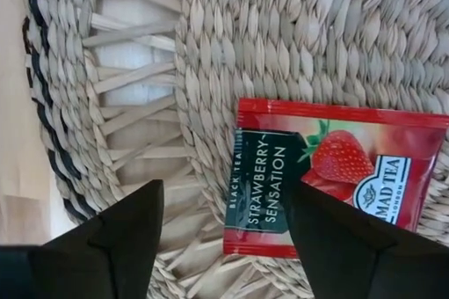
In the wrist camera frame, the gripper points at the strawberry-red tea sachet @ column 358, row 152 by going up.
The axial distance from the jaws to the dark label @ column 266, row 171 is 0.005 m.
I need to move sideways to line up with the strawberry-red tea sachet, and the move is 0.050 m to the right.
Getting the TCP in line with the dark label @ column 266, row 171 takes 0.016 m to the right and 0.007 m up.
